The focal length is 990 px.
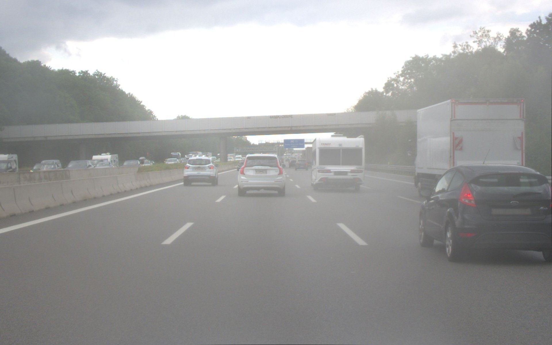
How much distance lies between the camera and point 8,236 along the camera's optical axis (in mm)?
19720

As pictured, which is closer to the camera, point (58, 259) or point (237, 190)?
point (58, 259)

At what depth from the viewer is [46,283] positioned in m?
12.5

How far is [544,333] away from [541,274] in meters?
4.49

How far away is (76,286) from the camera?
12232 millimetres

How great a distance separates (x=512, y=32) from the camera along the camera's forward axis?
1242 inches

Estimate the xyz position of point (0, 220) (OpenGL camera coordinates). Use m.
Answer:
(-6.49, -1.21, -23.34)

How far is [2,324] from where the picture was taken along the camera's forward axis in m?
9.33

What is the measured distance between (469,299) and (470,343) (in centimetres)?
280

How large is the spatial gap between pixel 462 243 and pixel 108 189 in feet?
91.1

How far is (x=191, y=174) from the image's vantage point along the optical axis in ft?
177

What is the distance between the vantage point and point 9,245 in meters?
17.6

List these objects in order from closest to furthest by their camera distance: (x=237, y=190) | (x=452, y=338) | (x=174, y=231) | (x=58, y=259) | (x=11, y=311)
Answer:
1. (x=452, y=338)
2. (x=11, y=311)
3. (x=58, y=259)
4. (x=174, y=231)
5. (x=237, y=190)

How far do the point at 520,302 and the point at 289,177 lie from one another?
2762 cm

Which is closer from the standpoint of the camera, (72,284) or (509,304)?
(509,304)

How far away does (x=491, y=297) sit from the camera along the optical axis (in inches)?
505

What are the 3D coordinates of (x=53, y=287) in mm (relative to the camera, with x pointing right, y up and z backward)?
(-2711, -1444, -12117)

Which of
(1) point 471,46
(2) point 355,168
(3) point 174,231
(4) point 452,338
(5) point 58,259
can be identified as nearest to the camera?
(4) point 452,338

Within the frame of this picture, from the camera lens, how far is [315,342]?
327 inches

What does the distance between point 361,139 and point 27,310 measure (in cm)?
3518

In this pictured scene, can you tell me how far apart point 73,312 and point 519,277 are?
6.04 metres

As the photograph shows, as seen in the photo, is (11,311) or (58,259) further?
(58,259)

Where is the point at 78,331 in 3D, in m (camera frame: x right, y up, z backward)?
(-1.78, -1.47, -8.92)
